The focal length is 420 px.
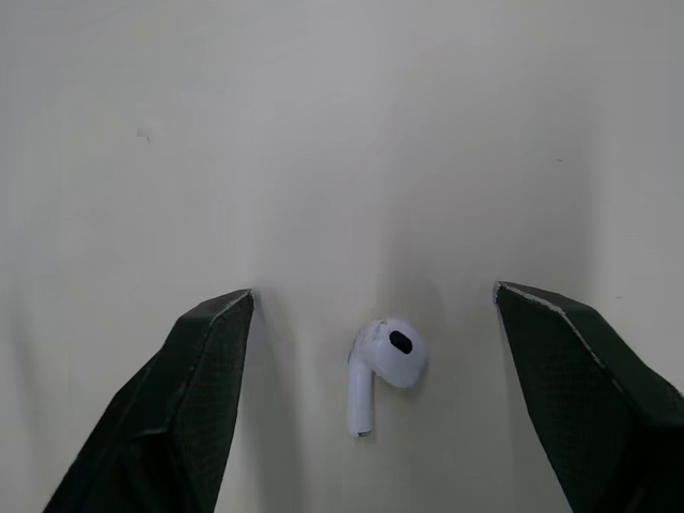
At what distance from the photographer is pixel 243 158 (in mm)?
103

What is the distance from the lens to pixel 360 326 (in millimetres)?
103

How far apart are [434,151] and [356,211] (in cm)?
2.3

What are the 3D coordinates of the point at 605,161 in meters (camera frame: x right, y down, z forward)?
(0.062, -0.023, 0.097)

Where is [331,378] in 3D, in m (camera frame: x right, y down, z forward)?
(-0.003, 0.030, 0.104)

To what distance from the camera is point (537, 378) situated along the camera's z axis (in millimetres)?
83

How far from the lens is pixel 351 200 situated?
0.101 metres

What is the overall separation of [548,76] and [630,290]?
5.5 cm

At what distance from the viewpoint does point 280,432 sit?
0.107 meters

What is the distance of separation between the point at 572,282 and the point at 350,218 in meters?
0.056

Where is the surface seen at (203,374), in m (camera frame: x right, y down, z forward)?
(-0.023, 0.019, 0.069)

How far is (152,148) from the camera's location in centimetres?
10.5

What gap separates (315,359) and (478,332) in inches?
1.59

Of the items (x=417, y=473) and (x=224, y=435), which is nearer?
(x=224, y=435)

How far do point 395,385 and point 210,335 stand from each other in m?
0.048

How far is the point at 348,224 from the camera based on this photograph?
10.2cm

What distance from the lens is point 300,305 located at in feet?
0.341

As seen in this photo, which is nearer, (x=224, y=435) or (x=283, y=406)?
(x=224, y=435)

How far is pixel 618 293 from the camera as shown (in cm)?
10.0

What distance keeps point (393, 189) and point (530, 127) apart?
0.116 ft
